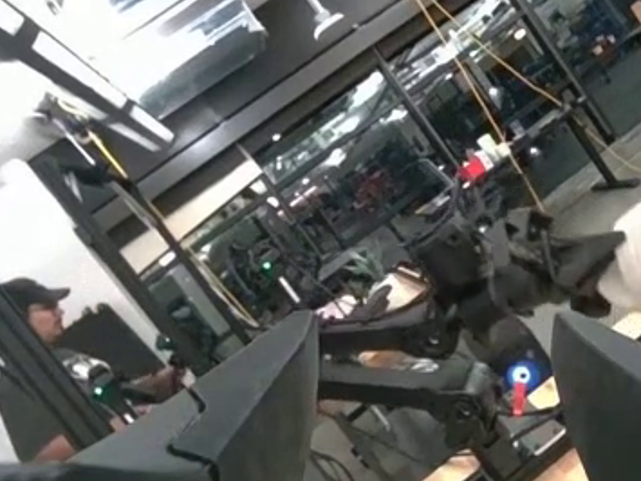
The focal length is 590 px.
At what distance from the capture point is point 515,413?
0.74 meters

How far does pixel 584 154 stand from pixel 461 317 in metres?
4.69

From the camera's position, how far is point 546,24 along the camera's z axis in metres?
4.65

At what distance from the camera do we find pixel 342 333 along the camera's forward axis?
772mm

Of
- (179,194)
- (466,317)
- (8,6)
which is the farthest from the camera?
(179,194)

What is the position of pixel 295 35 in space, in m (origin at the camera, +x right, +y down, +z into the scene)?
(-0.195, -1.710, 4.940)

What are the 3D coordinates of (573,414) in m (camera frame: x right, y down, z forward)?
(0.042, 0.029, 0.093)

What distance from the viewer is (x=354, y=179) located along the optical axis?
4.97 meters

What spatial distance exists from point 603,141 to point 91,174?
4.06 metres

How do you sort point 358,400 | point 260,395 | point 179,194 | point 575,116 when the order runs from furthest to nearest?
point 179,194
point 575,116
point 358,400
point 260,395

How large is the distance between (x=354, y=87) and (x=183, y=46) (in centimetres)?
147.6

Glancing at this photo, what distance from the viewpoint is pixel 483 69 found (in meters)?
4.77

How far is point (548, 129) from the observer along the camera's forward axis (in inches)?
184.28

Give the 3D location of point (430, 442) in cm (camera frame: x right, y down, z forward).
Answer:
(52.4, 94.8, 273.1)

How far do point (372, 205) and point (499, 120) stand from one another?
127.9 cm

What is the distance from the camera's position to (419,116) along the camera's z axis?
190.34 inches

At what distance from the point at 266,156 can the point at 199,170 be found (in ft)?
1.93

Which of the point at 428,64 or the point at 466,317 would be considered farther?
the point at 428,64

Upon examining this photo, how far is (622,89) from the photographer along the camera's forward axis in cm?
461.3

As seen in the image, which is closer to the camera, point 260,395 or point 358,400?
point 260,395

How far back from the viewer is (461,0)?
4.75m

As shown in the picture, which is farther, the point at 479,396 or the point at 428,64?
the point at 428,64

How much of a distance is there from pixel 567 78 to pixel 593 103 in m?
0.30
